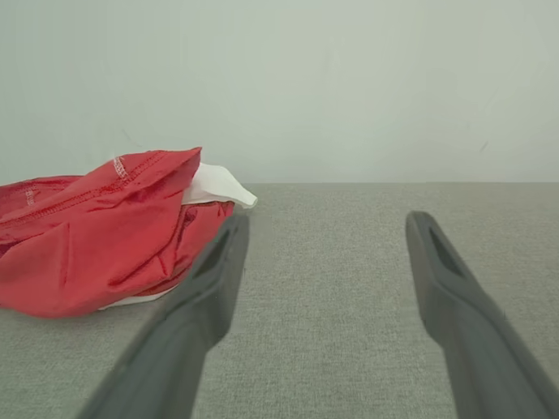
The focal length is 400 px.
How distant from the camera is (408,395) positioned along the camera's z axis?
22.2cm

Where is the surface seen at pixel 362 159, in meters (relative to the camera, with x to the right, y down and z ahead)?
(0.140, -0.084, 0.648)

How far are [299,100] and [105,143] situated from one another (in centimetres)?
32.4

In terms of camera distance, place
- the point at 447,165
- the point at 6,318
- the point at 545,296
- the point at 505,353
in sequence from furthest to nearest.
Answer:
the point at 447,165 → the point at 6,318 → the point at 545,296 → the point at 505,353

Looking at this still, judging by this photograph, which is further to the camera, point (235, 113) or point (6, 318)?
point (235, 113)

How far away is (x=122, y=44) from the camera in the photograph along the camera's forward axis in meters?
0.606

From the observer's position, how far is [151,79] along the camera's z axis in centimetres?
62.3

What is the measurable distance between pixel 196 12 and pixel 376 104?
0.299 meters

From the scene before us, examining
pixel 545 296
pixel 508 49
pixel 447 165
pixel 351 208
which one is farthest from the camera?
pixel 447 165

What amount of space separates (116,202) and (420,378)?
243 mm

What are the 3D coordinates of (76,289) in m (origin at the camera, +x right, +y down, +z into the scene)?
(-0.137, 0.055, 0.280)

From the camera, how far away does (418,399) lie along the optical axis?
0.219 metres

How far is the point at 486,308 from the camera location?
0.231ft

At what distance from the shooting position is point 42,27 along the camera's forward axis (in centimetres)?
60.6

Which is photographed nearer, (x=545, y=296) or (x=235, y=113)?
(x=545, y=296)

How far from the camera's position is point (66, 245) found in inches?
11.42

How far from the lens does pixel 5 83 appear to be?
64.3cm

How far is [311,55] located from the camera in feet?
1.932

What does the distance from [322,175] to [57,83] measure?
438mm

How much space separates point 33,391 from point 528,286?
35.4cm

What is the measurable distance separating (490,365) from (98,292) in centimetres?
26.5

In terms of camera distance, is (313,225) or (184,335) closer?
(184,335)

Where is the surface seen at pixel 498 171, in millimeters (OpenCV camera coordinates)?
(378, -66, 638)
